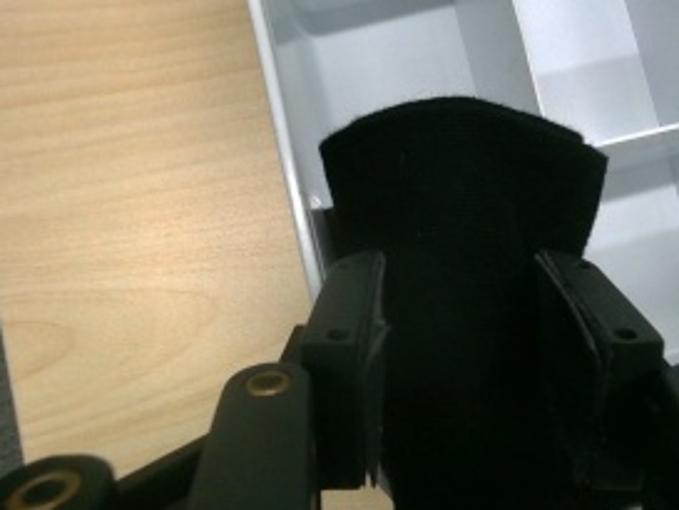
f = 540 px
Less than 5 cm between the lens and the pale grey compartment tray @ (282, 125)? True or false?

False

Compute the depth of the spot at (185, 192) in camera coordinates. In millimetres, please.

193 mm

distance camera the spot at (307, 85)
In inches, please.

6.5 in

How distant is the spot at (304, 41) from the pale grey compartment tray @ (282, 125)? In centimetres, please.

9.2 cm

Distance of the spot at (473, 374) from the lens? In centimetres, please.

9.4 cm

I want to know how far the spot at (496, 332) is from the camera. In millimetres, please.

94 mm

